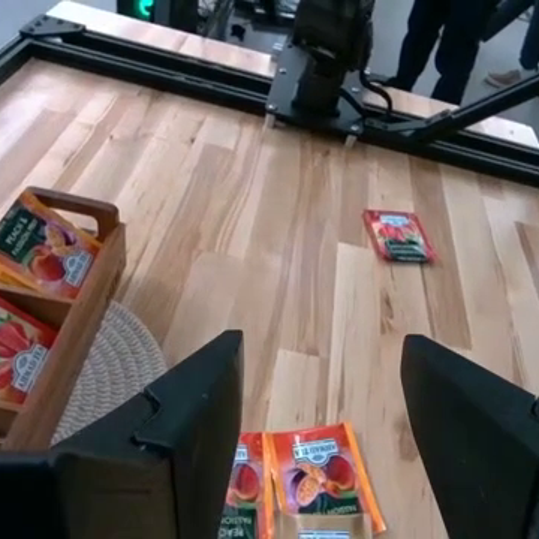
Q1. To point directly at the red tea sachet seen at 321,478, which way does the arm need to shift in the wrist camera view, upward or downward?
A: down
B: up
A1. A

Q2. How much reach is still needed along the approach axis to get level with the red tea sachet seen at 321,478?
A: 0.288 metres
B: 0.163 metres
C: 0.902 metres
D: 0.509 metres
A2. B

